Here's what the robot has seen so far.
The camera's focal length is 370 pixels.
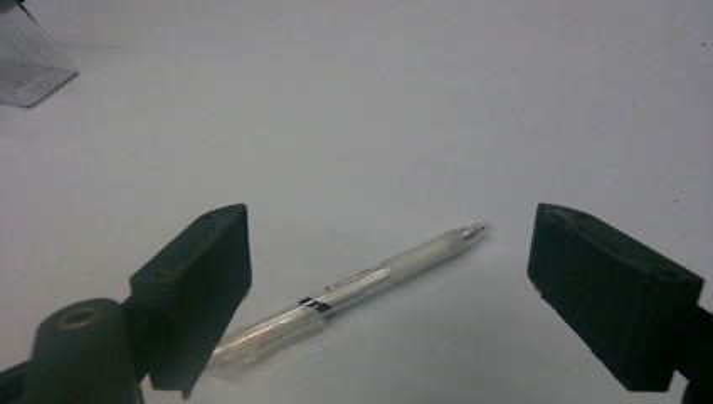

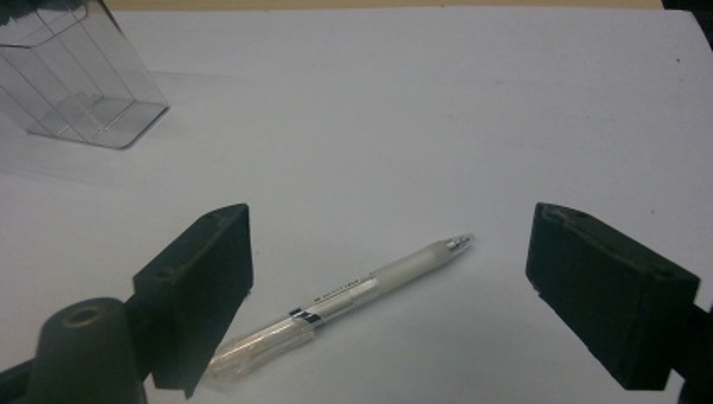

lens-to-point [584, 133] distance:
8.7 in
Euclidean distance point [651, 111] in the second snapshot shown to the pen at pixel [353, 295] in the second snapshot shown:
8.5 in
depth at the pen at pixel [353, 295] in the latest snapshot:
6.6 in
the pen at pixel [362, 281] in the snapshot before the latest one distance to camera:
6.4 in
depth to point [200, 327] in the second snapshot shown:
2.8 in
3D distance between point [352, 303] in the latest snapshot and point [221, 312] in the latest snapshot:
3.8 in
